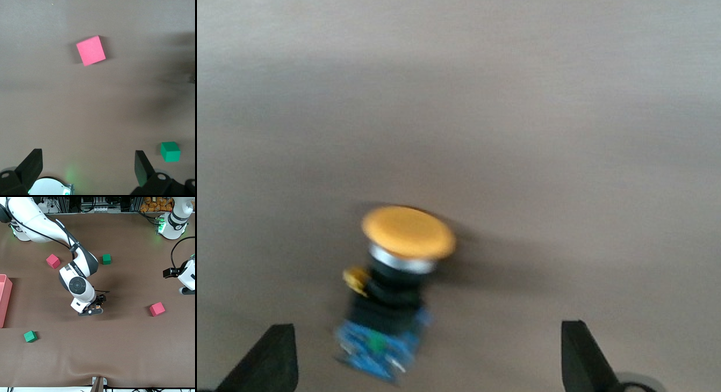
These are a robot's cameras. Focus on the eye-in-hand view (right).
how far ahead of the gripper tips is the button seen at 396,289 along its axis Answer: 44mm
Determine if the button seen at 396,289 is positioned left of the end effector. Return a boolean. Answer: true
